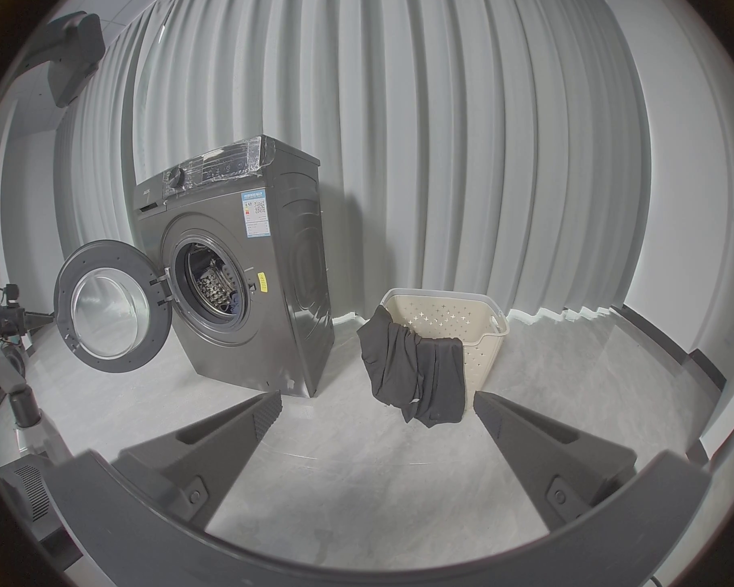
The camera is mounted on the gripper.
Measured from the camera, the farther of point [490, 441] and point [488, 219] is point [488, 219].
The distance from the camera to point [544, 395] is 64.0 centimeters.
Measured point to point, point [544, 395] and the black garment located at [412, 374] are 63.2 centimeters apart.
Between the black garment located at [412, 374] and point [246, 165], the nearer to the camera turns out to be point [246, 165].
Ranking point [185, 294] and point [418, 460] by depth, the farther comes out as point [185, 294].
